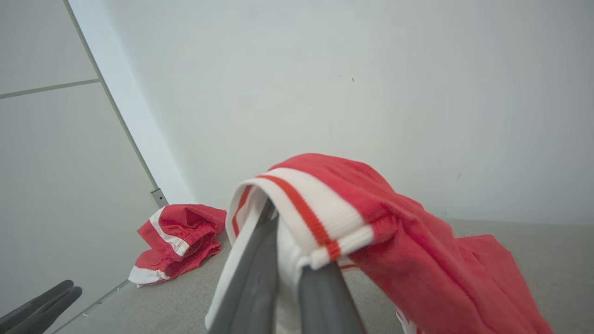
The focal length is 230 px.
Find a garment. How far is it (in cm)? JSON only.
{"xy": [180, 231], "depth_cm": 41.0}
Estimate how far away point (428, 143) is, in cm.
47.6
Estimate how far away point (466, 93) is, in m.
0.41
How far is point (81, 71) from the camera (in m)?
0.84
